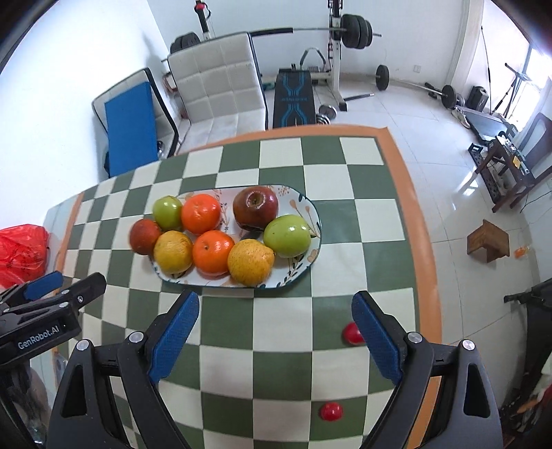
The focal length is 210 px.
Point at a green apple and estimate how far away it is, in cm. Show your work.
Position in the image: (286, 236)
Edge pixels: (264, 244), (310, 229)
Apparent size = sqrt((310 - 264)^2 + (244 - 229)^2) = 48 px
Physical size: about 6.0 cm
Distance = focal length * physical size / apparent size = 210 * 6.0 / 48 = 26.2 cm
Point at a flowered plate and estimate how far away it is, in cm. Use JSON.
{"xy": [286, 270], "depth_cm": 28.1}
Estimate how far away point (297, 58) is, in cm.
144.0
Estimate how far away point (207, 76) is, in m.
0.738
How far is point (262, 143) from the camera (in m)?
0.397
